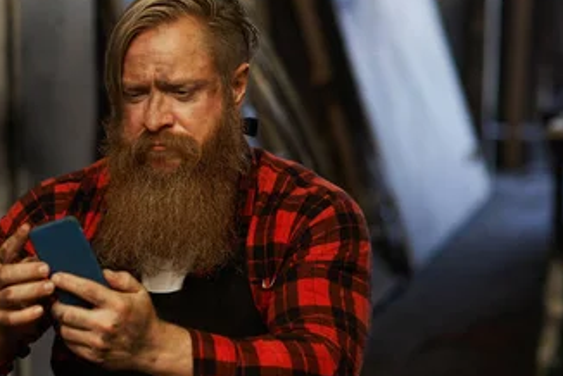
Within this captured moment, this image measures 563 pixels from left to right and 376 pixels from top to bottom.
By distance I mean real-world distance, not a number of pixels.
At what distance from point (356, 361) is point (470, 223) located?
6.88 meters

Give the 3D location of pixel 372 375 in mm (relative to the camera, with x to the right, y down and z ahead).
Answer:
(364, 754, 6364)

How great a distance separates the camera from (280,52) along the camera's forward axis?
25.9 ft

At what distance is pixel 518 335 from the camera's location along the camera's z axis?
6.97m

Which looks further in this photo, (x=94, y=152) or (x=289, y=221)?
(x=94, y=152)

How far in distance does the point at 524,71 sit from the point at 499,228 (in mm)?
2269

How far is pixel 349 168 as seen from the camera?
7.96m

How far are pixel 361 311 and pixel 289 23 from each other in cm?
519

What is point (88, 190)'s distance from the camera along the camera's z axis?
10.2 feet

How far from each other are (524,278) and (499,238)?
3.31 ft

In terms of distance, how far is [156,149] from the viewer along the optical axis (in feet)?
9.59

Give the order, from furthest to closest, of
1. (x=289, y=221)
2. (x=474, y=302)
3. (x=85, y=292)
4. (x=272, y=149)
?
(x=474, y=302) > (x=272, y=149) > (x=289, y=221) > (x=85, y=292)

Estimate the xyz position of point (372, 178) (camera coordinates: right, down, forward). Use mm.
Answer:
(456, -48, 7980)

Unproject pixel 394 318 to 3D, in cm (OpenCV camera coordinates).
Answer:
(52, 60, 731)

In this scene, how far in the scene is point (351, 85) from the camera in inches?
314

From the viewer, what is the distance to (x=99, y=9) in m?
5.70

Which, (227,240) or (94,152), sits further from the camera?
(94,152)

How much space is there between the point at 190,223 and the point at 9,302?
1.57ft

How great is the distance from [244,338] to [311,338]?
14cm

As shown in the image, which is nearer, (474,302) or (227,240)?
(227,240)

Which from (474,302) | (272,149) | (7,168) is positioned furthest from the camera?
(474,302)

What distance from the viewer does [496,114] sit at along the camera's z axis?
1146cm

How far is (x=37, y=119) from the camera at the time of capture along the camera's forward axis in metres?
4.98
